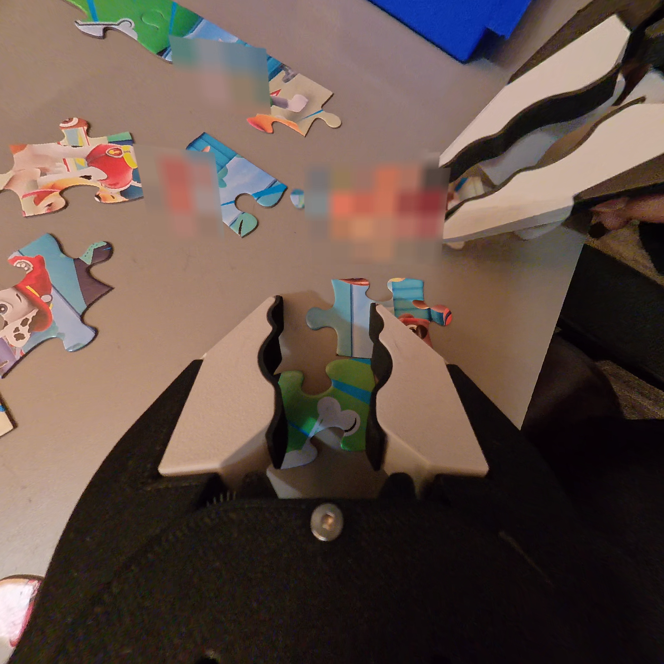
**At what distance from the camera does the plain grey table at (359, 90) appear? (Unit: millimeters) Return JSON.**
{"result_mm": 198}

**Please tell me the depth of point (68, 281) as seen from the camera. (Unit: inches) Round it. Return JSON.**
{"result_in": 5}

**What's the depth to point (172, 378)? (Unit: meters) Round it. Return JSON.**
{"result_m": 0.13}

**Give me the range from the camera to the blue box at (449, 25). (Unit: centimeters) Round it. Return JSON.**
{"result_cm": 20}

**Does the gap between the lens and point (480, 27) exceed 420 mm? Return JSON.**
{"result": false}

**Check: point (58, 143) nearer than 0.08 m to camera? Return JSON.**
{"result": false}

